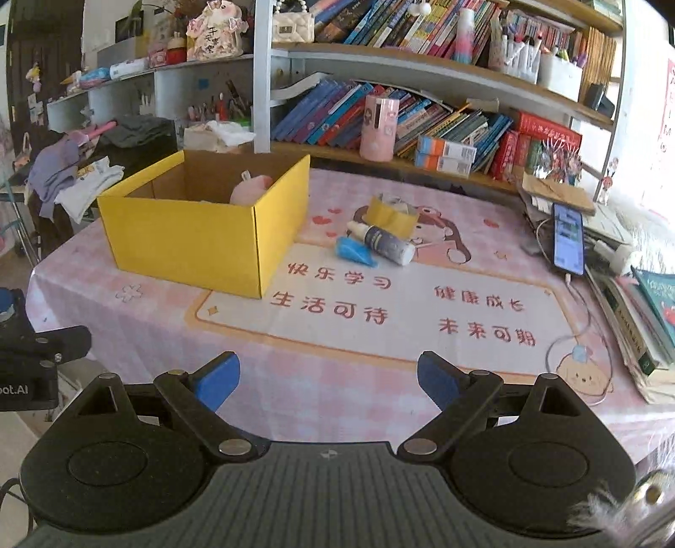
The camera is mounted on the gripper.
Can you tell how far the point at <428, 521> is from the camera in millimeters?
37 millimetres
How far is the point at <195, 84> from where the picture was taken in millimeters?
945 millimetres
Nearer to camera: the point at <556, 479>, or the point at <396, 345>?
the point at <556, 479>
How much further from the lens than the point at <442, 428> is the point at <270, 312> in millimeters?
288 millimetres
